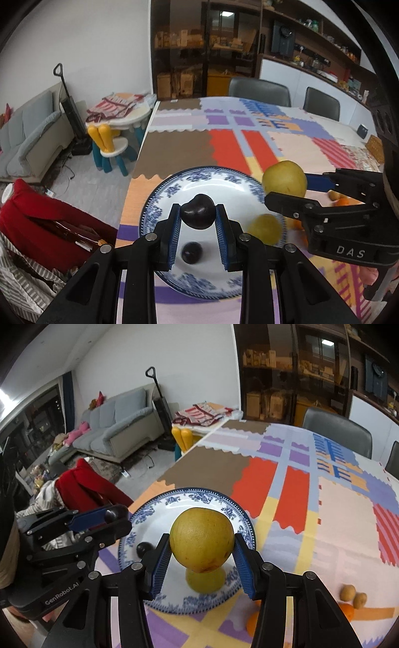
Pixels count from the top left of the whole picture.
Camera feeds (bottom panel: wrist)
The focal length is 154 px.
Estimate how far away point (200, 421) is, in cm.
118.4
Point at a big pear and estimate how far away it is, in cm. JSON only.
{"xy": [201, 539], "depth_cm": 9.7}
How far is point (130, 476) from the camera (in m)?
1.640
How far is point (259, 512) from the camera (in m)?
0.255
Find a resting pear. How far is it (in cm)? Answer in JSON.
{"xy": [204, 582], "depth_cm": 15.2}
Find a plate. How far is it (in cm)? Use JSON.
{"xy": [239, 513], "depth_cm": 24.3}
